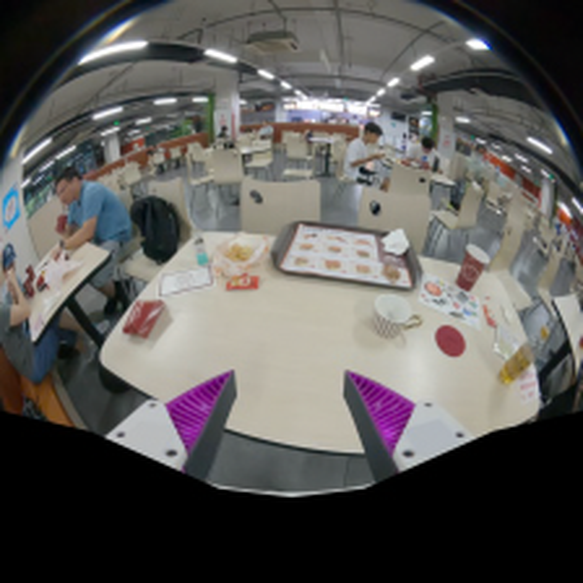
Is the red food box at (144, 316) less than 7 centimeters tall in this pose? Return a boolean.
true
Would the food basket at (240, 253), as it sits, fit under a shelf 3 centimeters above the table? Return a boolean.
false
